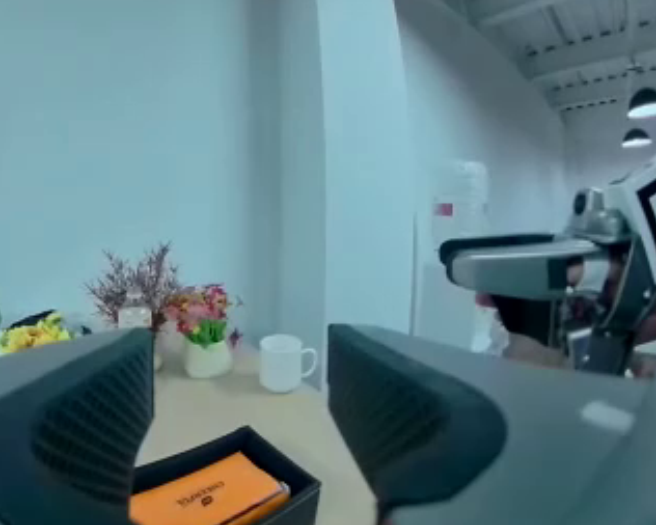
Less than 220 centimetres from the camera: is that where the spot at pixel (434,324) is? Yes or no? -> yes
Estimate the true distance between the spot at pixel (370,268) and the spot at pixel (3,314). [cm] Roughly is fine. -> 123 centimetres
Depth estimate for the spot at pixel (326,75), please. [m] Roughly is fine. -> 0.97 metres
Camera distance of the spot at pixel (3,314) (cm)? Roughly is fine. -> 62 centimetres
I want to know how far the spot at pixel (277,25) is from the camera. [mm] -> 1040 millimetres
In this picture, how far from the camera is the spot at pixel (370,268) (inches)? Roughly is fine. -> 48 inches
